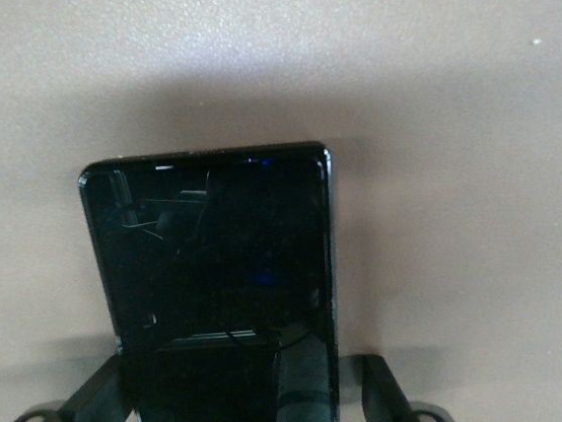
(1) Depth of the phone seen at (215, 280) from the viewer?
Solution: About 11.7 cm from the camera.
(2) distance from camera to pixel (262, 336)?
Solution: I'd say 12.3 cm.
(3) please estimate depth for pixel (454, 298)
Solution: I'd say 13.4 cm.
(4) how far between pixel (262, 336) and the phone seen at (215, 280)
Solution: About 2.4 cm, straight-line.
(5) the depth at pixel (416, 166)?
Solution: Approximately 12.0 cm.
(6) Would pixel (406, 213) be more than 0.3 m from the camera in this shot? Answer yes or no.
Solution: No
